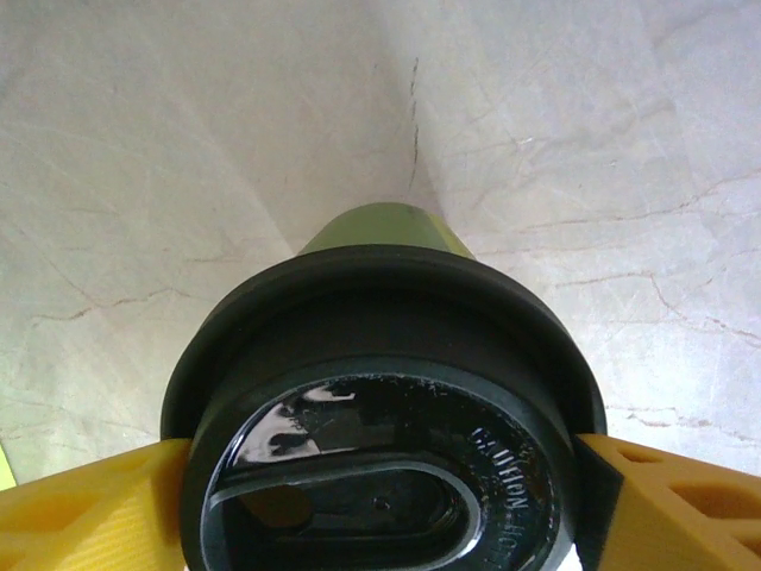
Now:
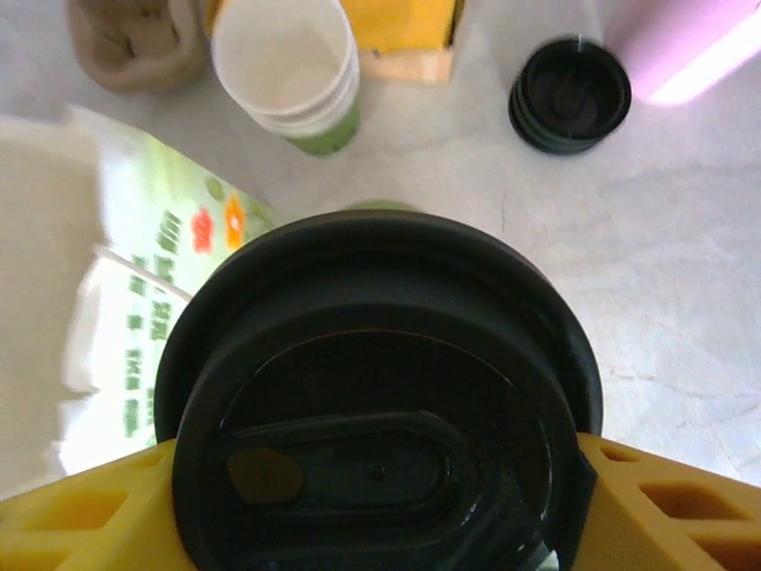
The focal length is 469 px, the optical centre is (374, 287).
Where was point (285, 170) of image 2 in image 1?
out of view
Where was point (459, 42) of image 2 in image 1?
out of view
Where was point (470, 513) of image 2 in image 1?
moved
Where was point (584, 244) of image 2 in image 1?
[603, 178]
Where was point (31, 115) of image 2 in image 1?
out of view
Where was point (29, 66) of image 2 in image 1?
out of view
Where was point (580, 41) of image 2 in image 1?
out of view
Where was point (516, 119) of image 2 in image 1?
out of view
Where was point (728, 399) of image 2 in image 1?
out of view
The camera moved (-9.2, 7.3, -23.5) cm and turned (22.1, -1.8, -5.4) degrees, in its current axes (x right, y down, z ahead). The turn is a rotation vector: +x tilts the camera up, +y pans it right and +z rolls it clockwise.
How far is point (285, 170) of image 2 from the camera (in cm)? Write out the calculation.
Same point in image 1: out of view, so can't triangulate
Depth ≈ 43.2 cm
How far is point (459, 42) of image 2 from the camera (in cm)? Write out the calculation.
Same point in image 1: out of view, so can't triangulate
Depth ≈ 41.9 cm
